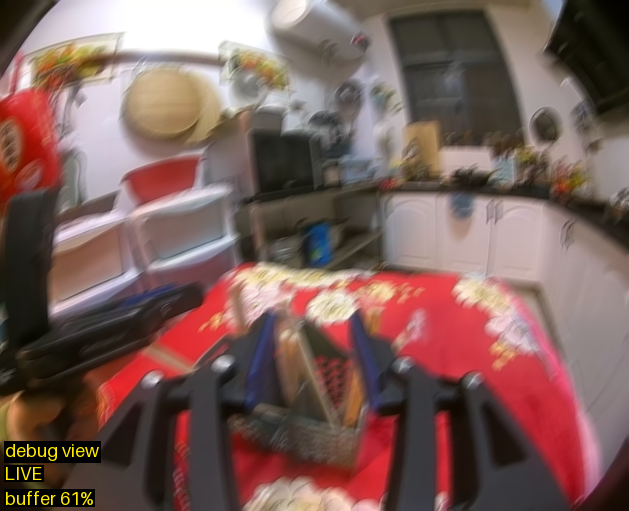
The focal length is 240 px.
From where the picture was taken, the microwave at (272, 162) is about eighty-seven centimetres away.
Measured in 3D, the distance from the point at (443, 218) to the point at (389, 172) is eighty centimetres.
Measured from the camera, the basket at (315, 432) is sixteen centimetres away.
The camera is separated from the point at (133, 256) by fifty-eight centimetres.
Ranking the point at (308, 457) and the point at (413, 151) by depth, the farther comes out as the point at (413, 151).
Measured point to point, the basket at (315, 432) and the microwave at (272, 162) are eighty-nine centimetres apart.
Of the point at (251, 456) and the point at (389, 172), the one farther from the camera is the point at (389, 172).
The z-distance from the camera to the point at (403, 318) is forty-two centimetres.
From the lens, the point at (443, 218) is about one hundred forty-seven centimetres away.
